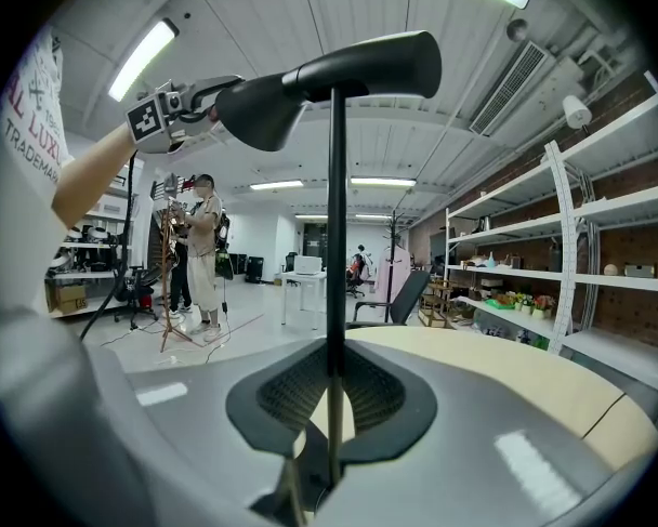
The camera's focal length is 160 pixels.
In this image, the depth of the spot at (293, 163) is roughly 293 cm.
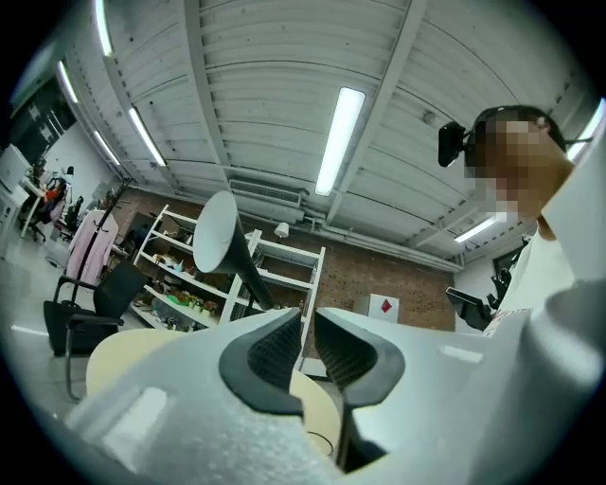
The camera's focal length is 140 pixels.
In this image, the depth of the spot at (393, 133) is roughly 112 cm.
